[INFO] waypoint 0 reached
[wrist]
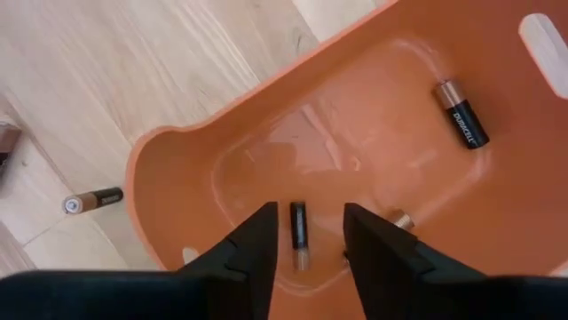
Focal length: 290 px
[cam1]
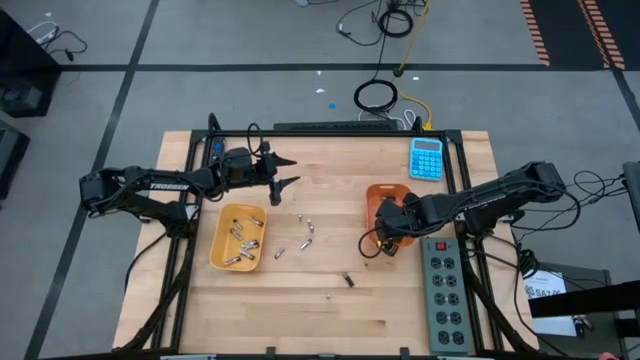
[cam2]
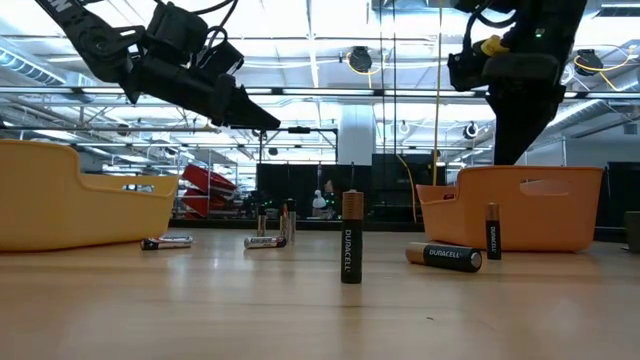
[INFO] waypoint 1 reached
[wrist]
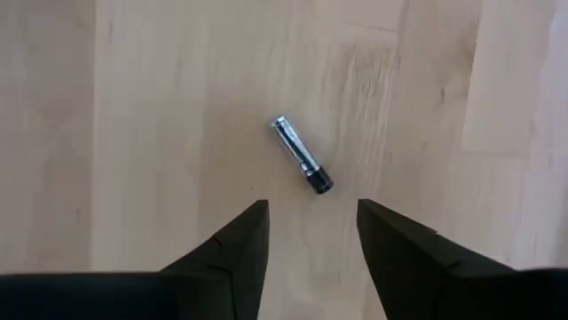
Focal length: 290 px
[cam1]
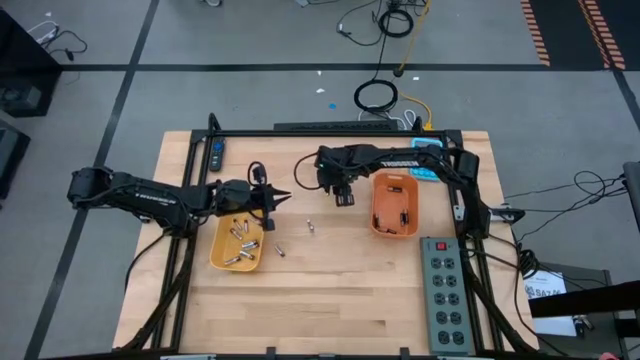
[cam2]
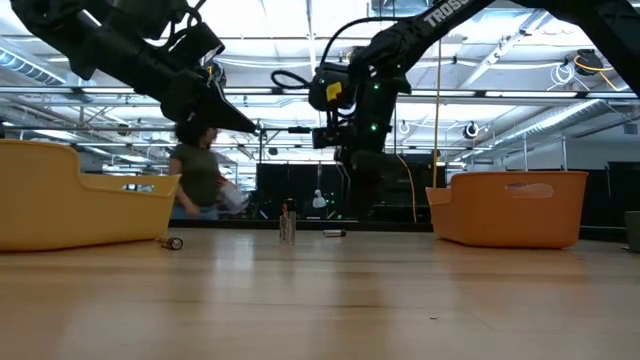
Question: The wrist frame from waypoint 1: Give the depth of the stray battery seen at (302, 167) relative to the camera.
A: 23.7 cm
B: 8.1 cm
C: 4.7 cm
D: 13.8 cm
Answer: D

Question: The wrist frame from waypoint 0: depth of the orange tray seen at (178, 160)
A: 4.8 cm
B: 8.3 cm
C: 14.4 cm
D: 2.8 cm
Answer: C

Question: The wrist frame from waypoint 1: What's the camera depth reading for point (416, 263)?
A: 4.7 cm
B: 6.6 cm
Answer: B

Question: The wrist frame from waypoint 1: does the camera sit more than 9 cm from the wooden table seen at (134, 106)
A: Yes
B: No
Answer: A

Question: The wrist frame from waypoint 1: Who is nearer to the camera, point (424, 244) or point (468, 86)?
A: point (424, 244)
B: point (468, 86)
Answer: A

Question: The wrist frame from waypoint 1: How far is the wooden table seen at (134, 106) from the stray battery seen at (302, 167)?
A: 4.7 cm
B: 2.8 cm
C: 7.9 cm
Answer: C

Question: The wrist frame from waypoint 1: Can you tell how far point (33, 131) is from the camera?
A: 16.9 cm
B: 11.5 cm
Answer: B

